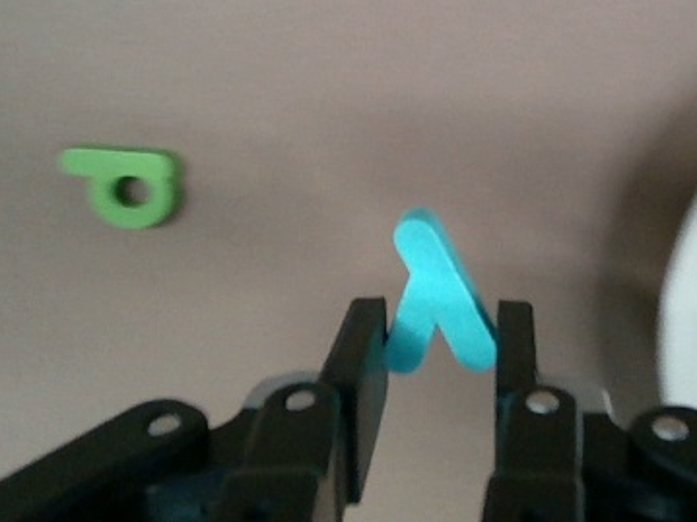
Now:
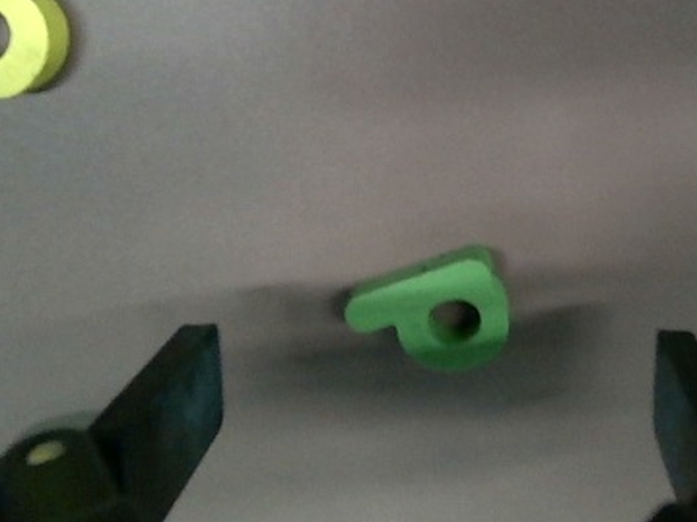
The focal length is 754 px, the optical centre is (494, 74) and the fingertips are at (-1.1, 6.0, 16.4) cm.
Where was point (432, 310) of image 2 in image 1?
[118, 177]
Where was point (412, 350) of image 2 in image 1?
[95, 198]
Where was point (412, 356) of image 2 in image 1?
[93, 201]
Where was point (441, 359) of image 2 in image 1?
[112, 212]
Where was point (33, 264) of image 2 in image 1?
out of view
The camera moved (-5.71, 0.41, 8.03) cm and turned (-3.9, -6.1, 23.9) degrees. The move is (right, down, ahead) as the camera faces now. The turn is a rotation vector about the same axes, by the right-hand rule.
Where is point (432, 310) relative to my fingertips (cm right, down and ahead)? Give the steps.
Match in image 1: (118, 177)
Lens distortion: small
Without the rotation = (118, 177) rotated by (3.9, 6.1, -23.9) degrees = (274, 243)
Disparity in x = 274 - 432 = -158 px
Pixels from centre = 274 - 494 = -220 px
Depth = (focal length × move right - pixels from centre × move ahead) / disparity = (754 × (-5.71) - (-220) × 8.03) / (-158) = (-4305.34 - (-1766.6)) / (-158) = -2538.74 / (-158) = 16.1 cm
Right of the camera = (x - centre x) × depth / focal length = (432 - 494) × 16.1 / 754 = -1.3 cm
Down from the camera = (y - centre y) × depth / focal length = (310 - 74) × 16.1 / 754 = 5.0 cm
From the fingertips = (right, down, depth) - fingertips = (-1.3, 5.0, 16.1) - (-1.1, 6.0, 16.4) = (-0.2, -1.0, -0.3) cm
Between the fingers? yes
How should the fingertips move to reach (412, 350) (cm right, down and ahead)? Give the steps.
Match in image 1: (95, 198)
Lens distortion: small
Without the rotation = (95, 198) rotated by (3.9, 6.1, -23.9) degrees = (263, 269)
Disparity in x = 263 - 412 = -149 px
Pixels from centre = 263 - 494 = -231 px
Depth = (focal length × move right - pixels from centre × move ahead) / disparity = (754 × (-5.71) - (-231) × 8.03) / (-149) = (-4305.34 - (-1854.93)) / (-149) = -2450.41 / (-149) = 16.4 cm
Right of the camera = (x - centre x) × depth / focal length = (412 - 494) × 16.4 / 754 = -1.8 cm
Down from the camera = (y - centre y) × depth / focal length = (350 - 74) × 16.4 / 754 = 6.0 cm
From the fingertips = (right, down, depth) - fingertips = (-1.8, 6.0, 16.4) - (-1.1, 6.0, 16.4) = (-0.7, 0.0, 0.0) cm
Between the fingers? yes
